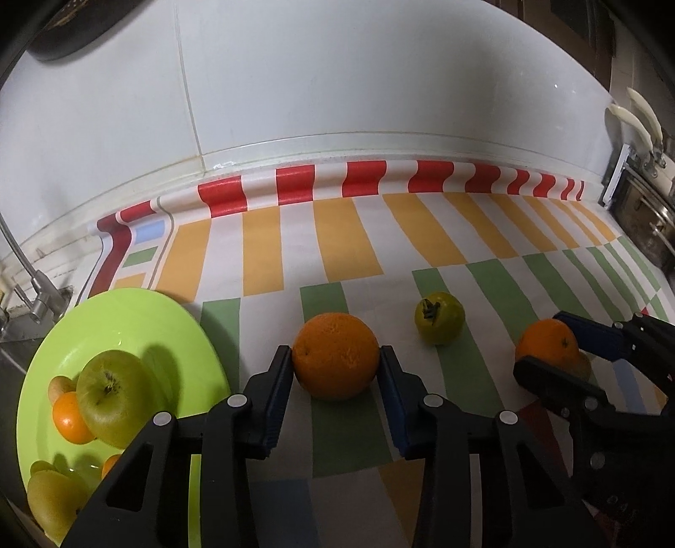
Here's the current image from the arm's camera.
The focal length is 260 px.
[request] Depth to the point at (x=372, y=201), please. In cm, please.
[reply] 24.1cm
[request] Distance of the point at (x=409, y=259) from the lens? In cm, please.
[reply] 18.7cm
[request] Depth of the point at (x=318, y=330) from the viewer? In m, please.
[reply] 0.108m
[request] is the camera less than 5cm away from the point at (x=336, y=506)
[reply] no
